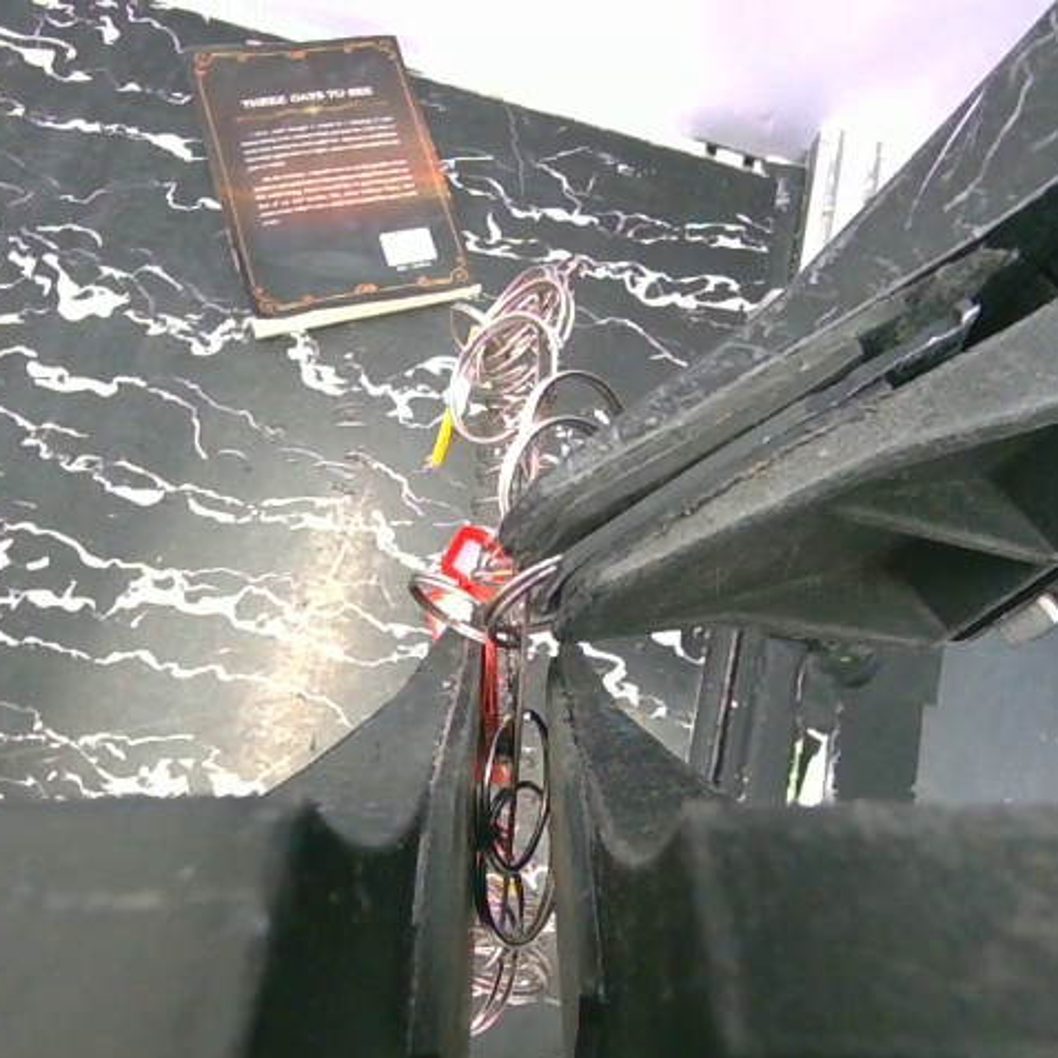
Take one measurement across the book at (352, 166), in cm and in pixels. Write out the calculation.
Physical size ≈ 14.2 cm
Endpoints: (222, 201), (432, 146)
Apparent size = √((432 − 222)² + (201 − 146)²) = 217 px
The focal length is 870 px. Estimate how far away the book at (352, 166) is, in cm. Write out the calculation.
Distance = focal length × physical size ÷ apparent size = 870 × 14.2 ÷ 217 = 56.9 cm
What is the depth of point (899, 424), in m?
0.099
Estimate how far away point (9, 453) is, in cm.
48.7
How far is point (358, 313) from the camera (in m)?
0.537
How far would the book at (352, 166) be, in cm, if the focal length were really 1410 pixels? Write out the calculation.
Distance = focal length × physical size ÷ apparent size = 1410 × 14.2 ÷ 217 = 92.3 cm
